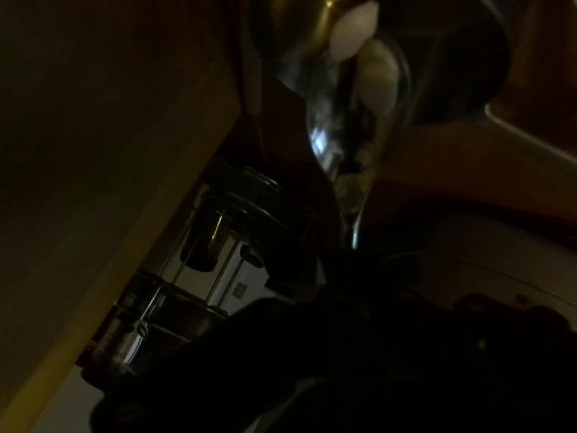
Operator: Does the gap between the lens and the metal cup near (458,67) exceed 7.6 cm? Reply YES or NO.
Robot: YES.
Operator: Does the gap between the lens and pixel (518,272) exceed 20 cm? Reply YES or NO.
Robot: YES.
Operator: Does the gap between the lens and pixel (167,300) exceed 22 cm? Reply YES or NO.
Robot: YES.
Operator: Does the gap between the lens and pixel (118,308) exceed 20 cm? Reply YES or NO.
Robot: YES.
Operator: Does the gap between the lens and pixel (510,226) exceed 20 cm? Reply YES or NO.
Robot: YES.
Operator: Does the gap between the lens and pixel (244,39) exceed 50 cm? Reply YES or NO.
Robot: NO.
